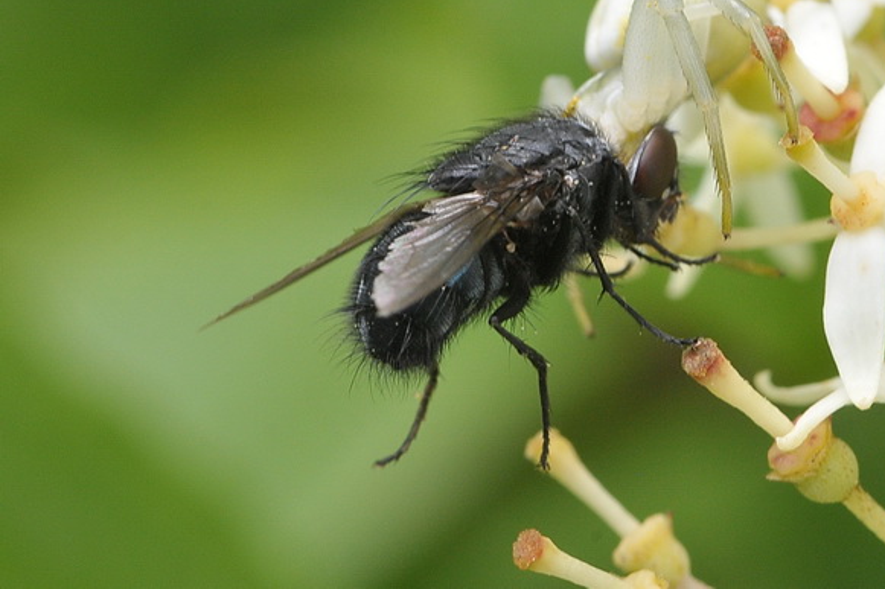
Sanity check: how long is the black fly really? 1.1 centimeters
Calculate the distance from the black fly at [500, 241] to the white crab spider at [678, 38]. 0.6 centimeters
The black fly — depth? 5.2 centimeters
